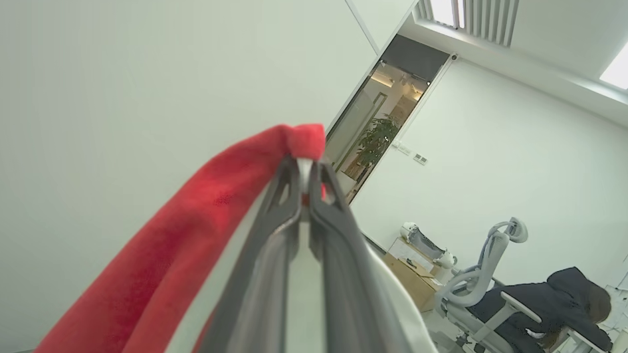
Need depth of pixel (x=157, y=3) from the camera. [inches]
20.2
What distance separates pixel (x=460, y=64) from the camera? [inches]
142.9
Quick one: depth of pixel (x=187, y=37)? [inches]
23.1
Verify: pixel (x=28, y=187) has smaller depth from the camera than pixel (x=613, y=268). (Y/N)
Y
Give me the range from the camera to pixel (x=248, y=21). [inches]
26.3
Pixel (x=147, y=184) is how far from the camera? [inches]
27.8
Please compute the straight-line distance between pixel (x=157, y=3) and pixel (x=613, y=268). [inches]
156.6
